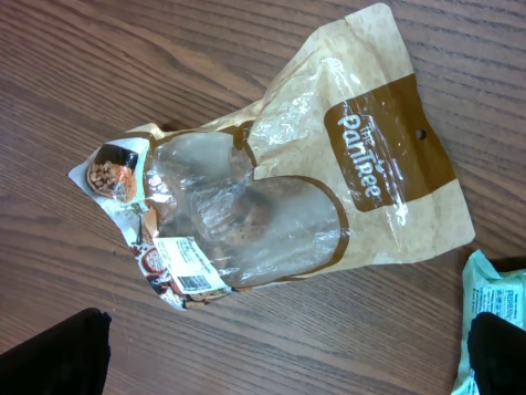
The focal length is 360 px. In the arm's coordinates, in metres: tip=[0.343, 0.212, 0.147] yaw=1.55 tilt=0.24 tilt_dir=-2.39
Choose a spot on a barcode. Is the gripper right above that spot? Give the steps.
Barcode: at (193, 282)
Going straight down, the gripper lands at: (334, 198)
Gap right in the picture ≈ -0.097 m
Gap up in the picture ≈ -0.066 m
Picture right, in the arm's axes = (cos(yaw), sin(yaw)) = (cos(1.55), sin(1.55)) = (0.021, 1.000)
Picture up, in the arm's axes = (-sin(yaw), cos(yaw)) = (-1.000, 0.021)
Move = gap right × picture right + gap up × picture up = -0.097 × (0.021, 1.000) + (-0.066) × (-1.000, 0.021) = (0.064, -0.098) m
Target = tip + move = (0.343, 0.212) + (0.064, -0.098) = (0.407, 0.114) m
Distance to move = √(0.064² + (-0.098)²) = 0.117 m
Lined up (within 0.02 m)? 0.117 ≥ 0.02, so no
